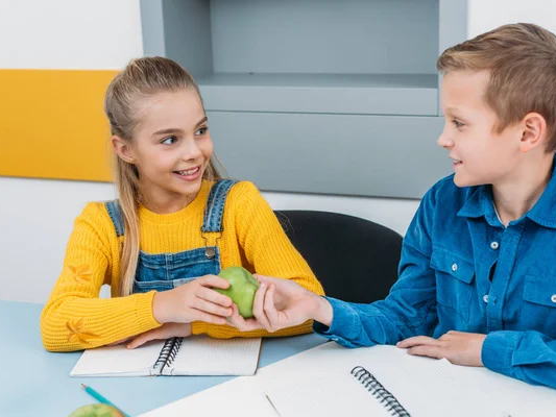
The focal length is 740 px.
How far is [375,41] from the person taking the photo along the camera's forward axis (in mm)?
2291

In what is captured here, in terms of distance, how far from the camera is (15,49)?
2.52 m

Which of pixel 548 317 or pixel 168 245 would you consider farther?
pixel 168 245

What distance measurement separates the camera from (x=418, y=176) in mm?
2082

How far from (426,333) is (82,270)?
0.66 meters

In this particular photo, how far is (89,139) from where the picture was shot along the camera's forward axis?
8.22ft

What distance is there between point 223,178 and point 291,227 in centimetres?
26

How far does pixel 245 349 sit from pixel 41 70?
1.63 metres

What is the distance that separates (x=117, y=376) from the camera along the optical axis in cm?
116

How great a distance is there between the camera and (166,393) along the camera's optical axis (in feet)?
3.60

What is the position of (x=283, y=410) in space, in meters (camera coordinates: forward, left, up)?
(1.00, -0.01, -0.27)

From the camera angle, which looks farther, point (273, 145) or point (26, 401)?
point (273, 145)

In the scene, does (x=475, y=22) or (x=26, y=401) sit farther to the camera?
(x=475, y=22)

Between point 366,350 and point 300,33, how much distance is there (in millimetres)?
1428

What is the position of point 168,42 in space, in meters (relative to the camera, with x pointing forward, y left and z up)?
(2.28, 0.34, 0.51)

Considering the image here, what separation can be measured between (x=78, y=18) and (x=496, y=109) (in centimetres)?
163

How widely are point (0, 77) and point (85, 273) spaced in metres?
1.43

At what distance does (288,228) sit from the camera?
1807 millimetres

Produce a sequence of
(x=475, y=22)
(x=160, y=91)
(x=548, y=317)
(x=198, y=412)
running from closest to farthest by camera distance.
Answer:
(x=198, y=412) < (x=548, y=317) < (x=160, y=91) < (x=475, y=22)

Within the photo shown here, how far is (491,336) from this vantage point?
3.70 feet

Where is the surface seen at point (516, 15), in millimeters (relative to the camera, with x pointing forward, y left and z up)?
(1880, -608, 493)

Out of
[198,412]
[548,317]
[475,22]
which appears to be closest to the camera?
[198,412]

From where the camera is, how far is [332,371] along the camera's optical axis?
3.63ft
